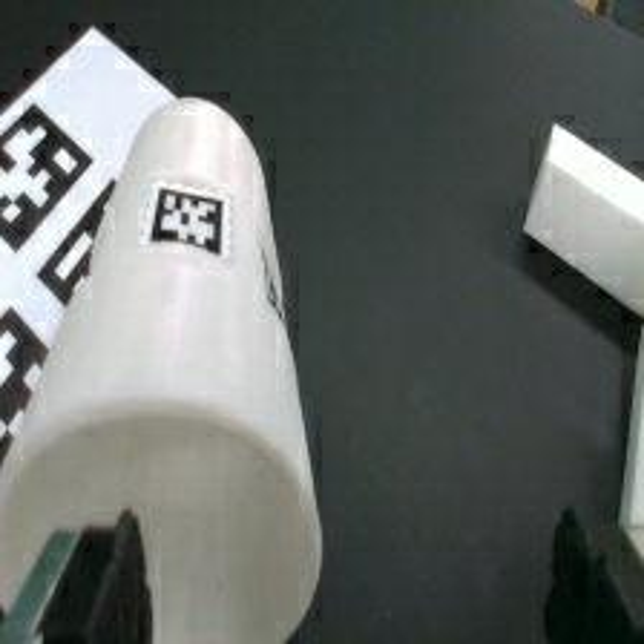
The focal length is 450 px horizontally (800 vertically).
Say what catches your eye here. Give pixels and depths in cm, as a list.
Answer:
- shade (179, 375): 10.6 cm

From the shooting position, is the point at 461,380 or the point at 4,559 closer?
the point at 4,559

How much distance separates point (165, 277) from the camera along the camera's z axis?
12.4 cm

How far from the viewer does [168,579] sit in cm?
16.7

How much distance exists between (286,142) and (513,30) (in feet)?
0.623

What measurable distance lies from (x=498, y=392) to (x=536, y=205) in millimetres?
71

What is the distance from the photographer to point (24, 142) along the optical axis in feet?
0.836

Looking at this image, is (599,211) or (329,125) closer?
(599,211)

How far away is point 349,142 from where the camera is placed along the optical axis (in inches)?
11.04

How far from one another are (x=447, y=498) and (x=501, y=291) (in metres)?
0.083

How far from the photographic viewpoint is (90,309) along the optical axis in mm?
121

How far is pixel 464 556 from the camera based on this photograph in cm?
19.0

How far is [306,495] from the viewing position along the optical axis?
0.405ft

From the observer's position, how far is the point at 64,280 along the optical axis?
0.731ft

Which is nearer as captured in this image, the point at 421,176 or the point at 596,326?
the point at 596,326

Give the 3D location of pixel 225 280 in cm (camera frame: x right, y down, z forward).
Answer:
(-2.9, -0.6, 13.2)

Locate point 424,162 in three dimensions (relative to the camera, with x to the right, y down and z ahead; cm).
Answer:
(6.0, -5.4, 28.1)

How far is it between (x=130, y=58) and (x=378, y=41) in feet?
0.543
